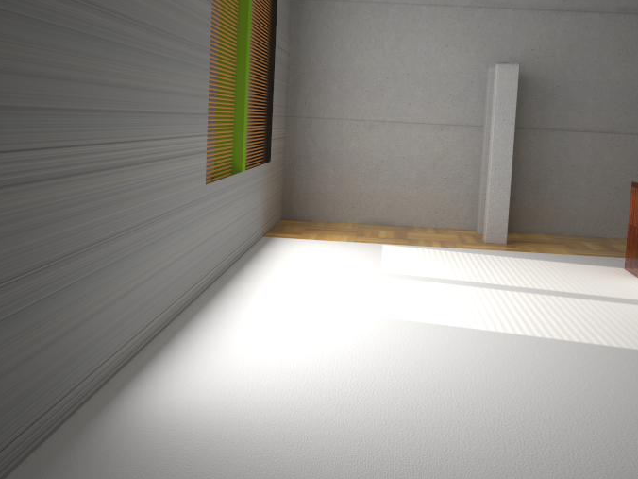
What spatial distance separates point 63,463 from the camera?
2.64m

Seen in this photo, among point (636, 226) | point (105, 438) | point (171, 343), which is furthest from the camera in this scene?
point (636, 226)

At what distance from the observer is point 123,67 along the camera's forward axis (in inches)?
131

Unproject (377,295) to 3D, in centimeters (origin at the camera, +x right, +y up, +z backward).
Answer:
(37, -35, -530)

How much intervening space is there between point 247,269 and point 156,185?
82.6 inches

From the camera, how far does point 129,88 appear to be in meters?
3.43

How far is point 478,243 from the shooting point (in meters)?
7.81

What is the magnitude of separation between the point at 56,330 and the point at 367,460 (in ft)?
3.67

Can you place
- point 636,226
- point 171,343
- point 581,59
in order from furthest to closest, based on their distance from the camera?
point 581,59 → point 636,226 → point 171,343

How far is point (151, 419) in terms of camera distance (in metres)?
3.04

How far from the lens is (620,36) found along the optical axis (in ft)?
27.5

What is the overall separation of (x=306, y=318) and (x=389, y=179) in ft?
14.4

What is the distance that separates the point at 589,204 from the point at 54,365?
6.94m

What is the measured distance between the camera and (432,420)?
10.3 ft

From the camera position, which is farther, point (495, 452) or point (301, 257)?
point (301, 257)

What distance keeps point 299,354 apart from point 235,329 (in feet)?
1.74

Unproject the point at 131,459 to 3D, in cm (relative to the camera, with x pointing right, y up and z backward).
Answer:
(-59, -69, -269)

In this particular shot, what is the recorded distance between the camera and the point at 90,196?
3.06m

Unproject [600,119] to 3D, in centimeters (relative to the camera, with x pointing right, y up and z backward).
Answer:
(292, 124, -851)

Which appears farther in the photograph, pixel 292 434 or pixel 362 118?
pixel 362 118

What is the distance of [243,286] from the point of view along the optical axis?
5.37m

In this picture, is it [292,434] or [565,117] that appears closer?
[292,434]

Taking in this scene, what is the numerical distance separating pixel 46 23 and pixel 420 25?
6435 mm
